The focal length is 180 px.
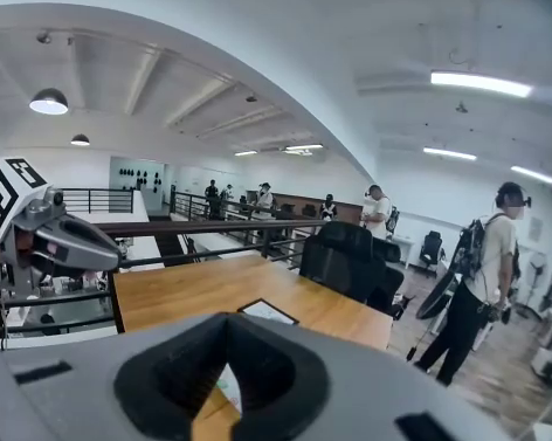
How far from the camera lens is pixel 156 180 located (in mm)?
5255

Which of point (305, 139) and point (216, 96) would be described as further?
point (305, 139)

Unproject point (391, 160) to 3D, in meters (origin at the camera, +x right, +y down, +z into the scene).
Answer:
(3.553, -1.785, 5.073)

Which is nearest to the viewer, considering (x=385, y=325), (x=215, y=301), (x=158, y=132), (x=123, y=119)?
(x=215, y=301)

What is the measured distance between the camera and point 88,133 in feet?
10.12

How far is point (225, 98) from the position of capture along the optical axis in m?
3.74

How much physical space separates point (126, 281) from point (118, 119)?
6.24 m

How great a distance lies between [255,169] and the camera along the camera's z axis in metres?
7.33

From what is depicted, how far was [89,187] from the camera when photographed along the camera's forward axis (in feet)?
11.52

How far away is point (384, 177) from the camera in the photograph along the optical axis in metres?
5.19

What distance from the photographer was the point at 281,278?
1041 mm

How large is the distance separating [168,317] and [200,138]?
22.956 feet

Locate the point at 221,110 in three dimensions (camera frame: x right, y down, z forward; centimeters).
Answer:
(-137.8, -310.0, 433.3)

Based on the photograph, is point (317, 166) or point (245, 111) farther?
point (317, 166)

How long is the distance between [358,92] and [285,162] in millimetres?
4041

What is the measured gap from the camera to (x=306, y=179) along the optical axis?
6545 mm

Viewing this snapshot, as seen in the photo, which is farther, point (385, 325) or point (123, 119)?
point (123, 119)

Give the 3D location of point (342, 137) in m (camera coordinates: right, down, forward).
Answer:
(1.024, -1.231, 2.566)

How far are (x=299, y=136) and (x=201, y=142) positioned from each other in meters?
3.61

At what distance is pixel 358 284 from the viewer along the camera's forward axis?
3.297 feet

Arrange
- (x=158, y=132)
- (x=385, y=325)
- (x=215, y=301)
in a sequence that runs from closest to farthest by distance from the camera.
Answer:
1. (x=215, y=301)
2. (x=385, y=325)
3. (x=158, y=132)

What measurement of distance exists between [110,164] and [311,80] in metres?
6.01

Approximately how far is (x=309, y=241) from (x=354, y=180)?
5.30 metres
